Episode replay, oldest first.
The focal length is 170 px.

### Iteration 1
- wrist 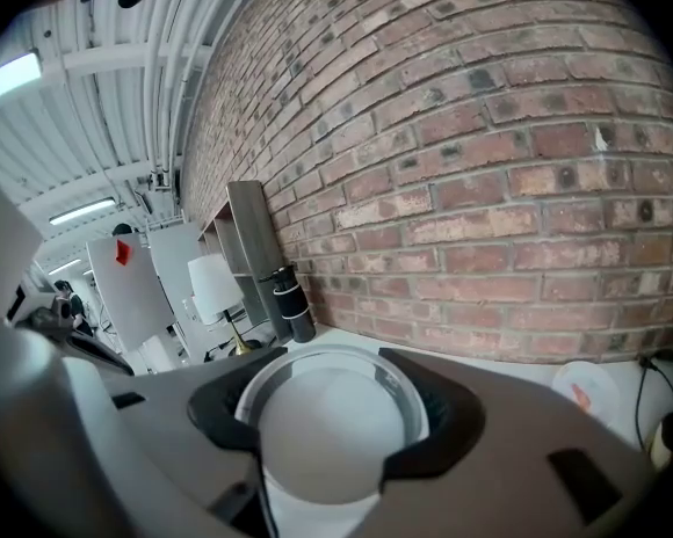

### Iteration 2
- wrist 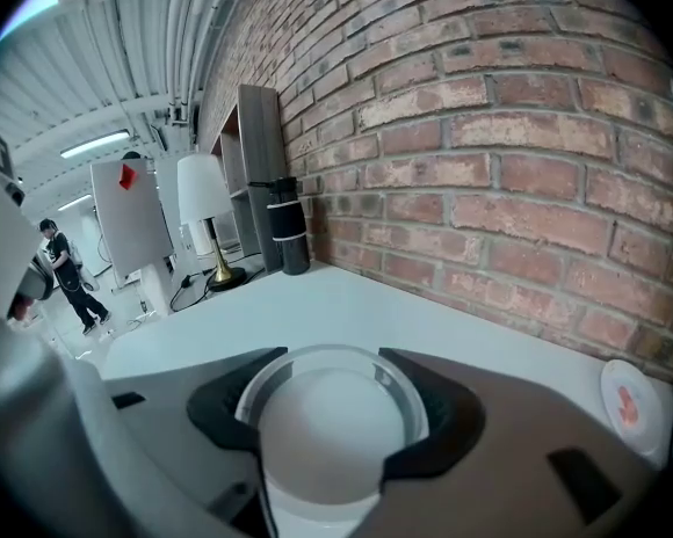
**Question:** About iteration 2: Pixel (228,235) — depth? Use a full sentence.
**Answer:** Relative to the camera, pixel (228,235) sits at a depth of 1142 mm.

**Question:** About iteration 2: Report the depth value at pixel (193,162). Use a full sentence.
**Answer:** The photo places pixel (193,162) at a depth of 327 mm.

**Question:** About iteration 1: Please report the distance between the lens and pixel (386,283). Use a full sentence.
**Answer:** The scene depth at pixel (386,283) is 404 mm.

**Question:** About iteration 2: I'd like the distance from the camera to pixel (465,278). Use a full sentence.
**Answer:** Relative to the camera, pixel (465,278) sits at a depth of 253 mm.

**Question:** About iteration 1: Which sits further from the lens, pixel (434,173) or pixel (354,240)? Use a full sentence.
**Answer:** When pixel (354,240) and pixel (434,173) are compared by camera distance, the farther is pixel (354,240).

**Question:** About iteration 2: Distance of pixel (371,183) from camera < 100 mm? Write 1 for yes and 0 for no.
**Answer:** 0

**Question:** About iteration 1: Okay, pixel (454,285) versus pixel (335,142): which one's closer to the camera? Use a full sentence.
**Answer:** Out of pixel (454,285) and pixel (335,142), closest to the camera is pixel (454,285).

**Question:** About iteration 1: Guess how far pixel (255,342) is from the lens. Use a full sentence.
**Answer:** Along the camera's viewing axis, pixel (255,342) is 601 mm out.

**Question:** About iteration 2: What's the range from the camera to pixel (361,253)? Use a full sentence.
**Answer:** The camera is separated from pixel (361,253) by 410 mm.

